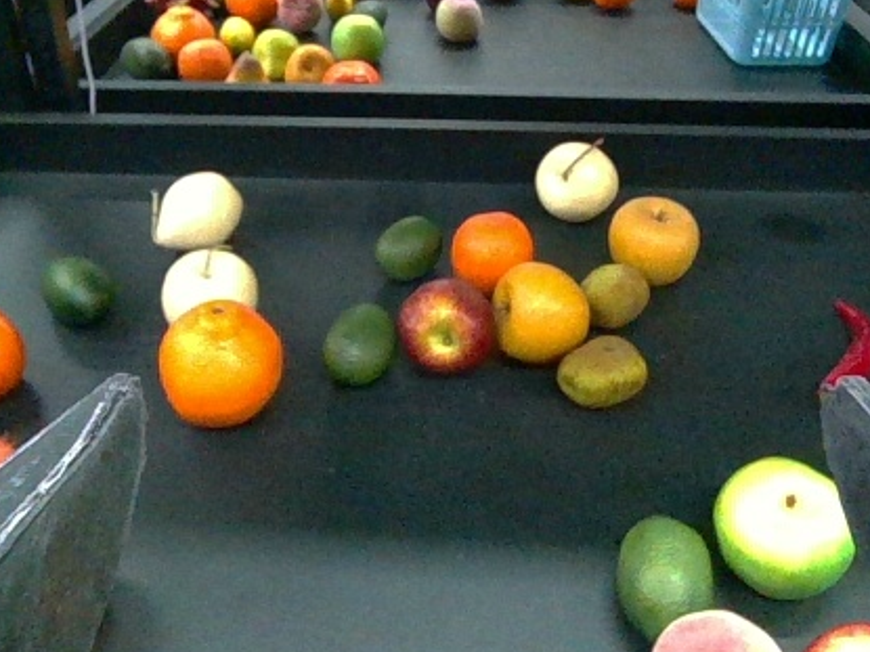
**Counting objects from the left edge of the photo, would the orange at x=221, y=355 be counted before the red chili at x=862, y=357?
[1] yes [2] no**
1

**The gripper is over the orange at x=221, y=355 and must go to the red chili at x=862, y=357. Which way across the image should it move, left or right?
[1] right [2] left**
1

